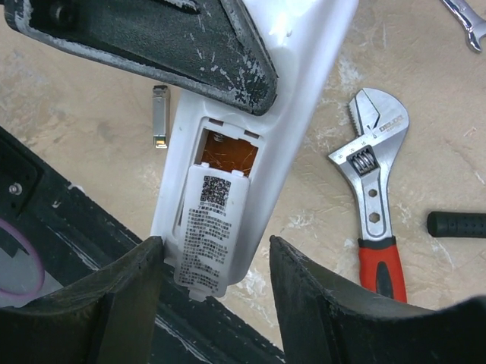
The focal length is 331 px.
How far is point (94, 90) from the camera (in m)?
0.338
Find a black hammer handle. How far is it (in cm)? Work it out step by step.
Location: (480, 225)
Edge pixels: (481, 237), (481, 213)
Span in pixels = 237 - 213 = 24 px
Physical span ≈ 1.8 cm
Distance from the camera = focal length * physical span / span in pixels = 331 * 1.8 / 24 = 24.8 cm
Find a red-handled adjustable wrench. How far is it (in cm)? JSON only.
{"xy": [377, 205], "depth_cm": 27.1}
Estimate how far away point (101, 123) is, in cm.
34.0
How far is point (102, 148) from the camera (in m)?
0.343
